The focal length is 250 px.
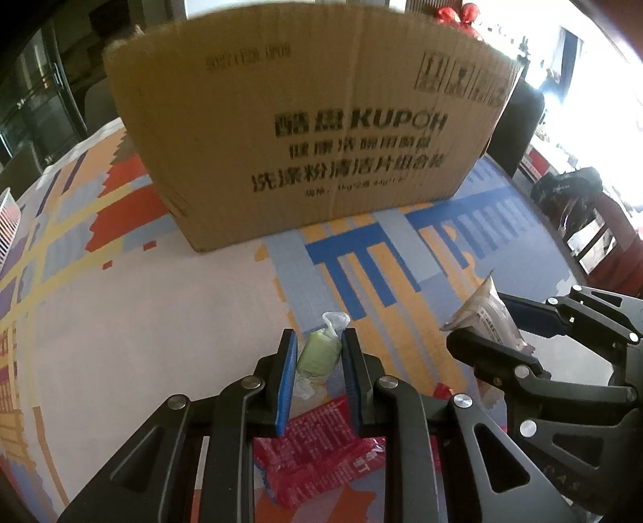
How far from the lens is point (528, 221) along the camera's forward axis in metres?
0.200

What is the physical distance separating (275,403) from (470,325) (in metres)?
0.098

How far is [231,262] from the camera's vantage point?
16.2 centimetres

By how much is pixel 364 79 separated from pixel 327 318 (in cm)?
12.3

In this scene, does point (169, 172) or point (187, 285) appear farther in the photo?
point (187, 285)

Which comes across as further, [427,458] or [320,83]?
[320,83]

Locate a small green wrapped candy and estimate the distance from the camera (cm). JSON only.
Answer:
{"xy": [317, 356], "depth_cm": 12.0}

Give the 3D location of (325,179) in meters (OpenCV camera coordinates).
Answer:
(0.004, -0.055, 0.137)

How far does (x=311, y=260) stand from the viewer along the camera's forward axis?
0.164 m

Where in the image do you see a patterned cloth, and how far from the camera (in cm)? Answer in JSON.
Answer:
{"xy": [121, 322], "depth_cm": 13.6}

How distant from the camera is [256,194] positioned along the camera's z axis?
0.131 m

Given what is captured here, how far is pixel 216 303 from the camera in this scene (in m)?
0.148

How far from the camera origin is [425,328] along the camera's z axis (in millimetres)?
145

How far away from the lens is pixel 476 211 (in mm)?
198

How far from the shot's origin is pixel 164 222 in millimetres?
177

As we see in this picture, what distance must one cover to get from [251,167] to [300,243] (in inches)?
2.74

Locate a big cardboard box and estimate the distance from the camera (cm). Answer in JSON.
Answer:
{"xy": [313, 132], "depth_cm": 10.4}

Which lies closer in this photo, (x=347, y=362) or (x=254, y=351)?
(x=347, y=362)

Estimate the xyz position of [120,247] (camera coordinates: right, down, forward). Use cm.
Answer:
(-17.3, -2.3, 16.5)

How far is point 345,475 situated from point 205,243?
0.533 ft
